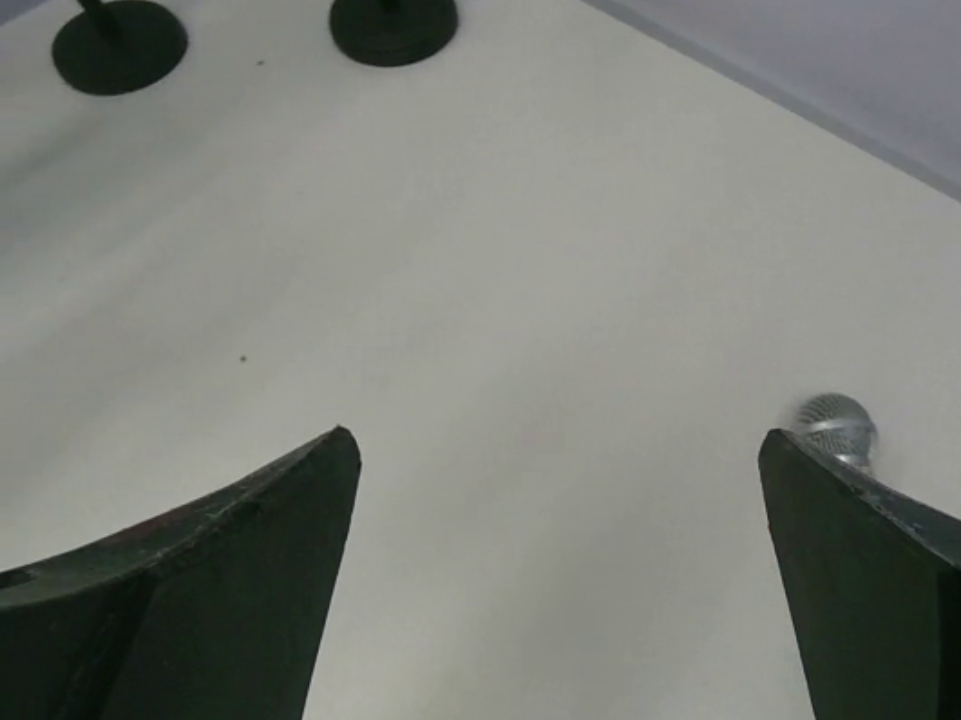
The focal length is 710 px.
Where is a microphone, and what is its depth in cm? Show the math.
Pixel: (829, 422)
Edges: (801, 407), (875, 444)
Span in pixels = sqrt((875 - 801)^2 + (444 - 407)^2) = 83 px
Real span ≈ 4.6 cm
Depth = focal length * real span / span in pixels = 710 * 4.6 / 83 = 39.3 cm
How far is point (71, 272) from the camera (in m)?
0.51
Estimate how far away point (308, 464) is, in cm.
12.0
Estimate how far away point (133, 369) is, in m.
0.47
